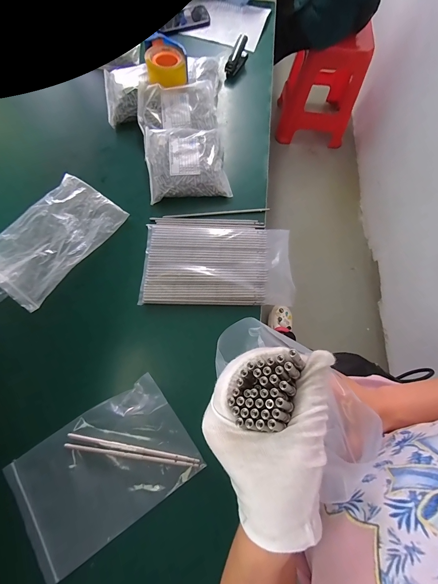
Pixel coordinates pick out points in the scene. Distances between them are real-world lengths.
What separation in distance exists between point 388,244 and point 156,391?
1.164 metres

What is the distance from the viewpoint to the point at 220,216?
1.998ft

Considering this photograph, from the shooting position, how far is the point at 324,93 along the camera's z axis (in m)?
1.497

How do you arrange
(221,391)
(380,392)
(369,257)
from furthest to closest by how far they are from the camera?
(369,257) > (380,392) > (221,391)

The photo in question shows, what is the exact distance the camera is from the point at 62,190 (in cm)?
61.1

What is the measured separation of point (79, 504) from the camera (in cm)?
44.5

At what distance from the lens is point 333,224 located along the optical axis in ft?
5.075

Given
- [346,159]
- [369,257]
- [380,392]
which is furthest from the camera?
[346,159]

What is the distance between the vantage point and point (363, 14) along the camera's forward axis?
101.2 centimetres

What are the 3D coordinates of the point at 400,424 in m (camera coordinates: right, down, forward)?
(0.192, 0.140, 0.276)

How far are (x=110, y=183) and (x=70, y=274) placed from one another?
0.255m

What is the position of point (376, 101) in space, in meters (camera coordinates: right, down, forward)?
(0.790, -0.956, 1.308)

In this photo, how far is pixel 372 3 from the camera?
0.987 metres

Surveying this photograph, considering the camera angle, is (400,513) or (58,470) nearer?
(400,513)

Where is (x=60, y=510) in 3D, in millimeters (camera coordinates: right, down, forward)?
(-267, 366, 438)

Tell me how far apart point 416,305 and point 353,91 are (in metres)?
1.047

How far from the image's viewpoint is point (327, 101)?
4.955ft

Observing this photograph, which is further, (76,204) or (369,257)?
(369,257)

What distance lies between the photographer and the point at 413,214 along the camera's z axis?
1049 mm

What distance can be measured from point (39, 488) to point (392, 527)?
536mm

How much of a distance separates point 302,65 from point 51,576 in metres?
1.814

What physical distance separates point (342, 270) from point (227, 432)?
1.378 m

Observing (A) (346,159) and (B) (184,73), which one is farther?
(A) (346,159)
